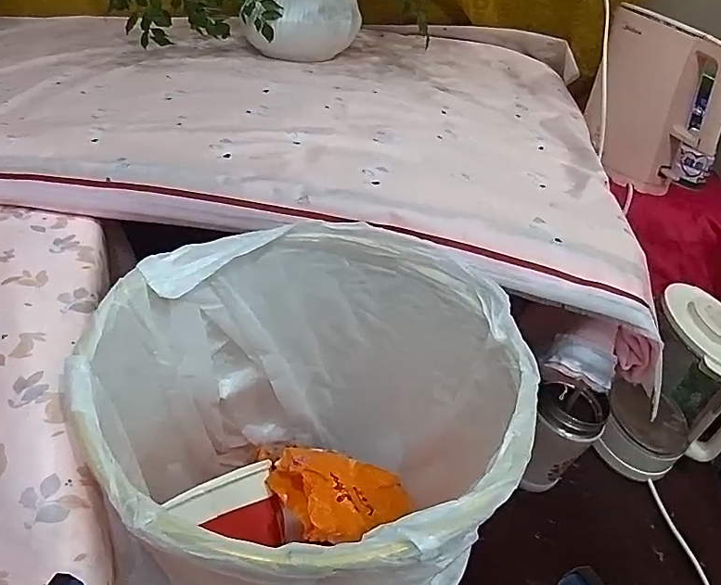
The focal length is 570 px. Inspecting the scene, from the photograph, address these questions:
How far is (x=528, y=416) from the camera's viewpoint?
0.913 feet

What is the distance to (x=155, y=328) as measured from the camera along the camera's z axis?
0.35 meters

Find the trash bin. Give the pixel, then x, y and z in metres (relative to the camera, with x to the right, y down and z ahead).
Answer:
(313, 567), at (-0.018, 0.105, 0.202)

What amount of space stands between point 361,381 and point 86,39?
2.673ft

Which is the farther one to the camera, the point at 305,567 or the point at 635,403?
the point at 635,403

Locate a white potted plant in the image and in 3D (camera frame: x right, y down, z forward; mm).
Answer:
(303, 11), at (-66, -370, 684)

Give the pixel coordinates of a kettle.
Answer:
[702,373]

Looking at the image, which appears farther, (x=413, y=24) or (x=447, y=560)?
(x=413, y=24)

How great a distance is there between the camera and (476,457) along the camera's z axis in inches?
13.27

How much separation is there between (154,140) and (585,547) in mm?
588

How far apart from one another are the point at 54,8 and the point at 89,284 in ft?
3.45

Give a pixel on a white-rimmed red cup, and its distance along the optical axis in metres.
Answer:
(238,512), 0.337 metres

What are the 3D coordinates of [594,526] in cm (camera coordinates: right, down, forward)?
(26.8, 24.9, 56.9)

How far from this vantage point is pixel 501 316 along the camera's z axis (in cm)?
34.3

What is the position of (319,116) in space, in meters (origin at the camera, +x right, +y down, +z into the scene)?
(-0.038, -0.178, 0.559)

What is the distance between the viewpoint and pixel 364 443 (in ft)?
1.52

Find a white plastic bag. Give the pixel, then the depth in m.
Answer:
(173, 317), 0.359 m

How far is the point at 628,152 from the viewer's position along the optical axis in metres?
0.69

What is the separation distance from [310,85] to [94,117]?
0.812 ft

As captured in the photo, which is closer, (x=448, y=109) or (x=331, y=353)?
(x=331, y=353)

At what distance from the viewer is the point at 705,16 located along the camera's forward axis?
0.72m

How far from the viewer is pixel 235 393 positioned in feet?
1.40
